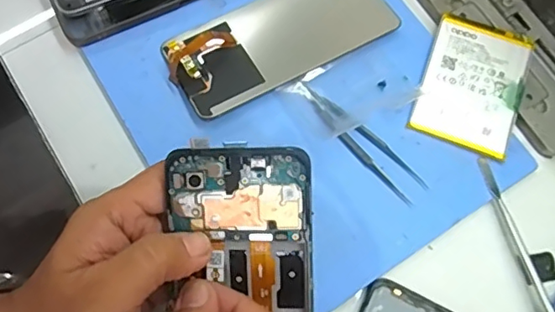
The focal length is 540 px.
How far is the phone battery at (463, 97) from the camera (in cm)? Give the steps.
Edges: (491, 28), (455, 144)
Real size ≈ 8.3 cm
Size in the image = √((491 - 455)² + (144 - 28)²) = 121 px
Distance from the camera = focal length · real size / size in the image = 540 · 8.3 / 121 = 37.0 cm
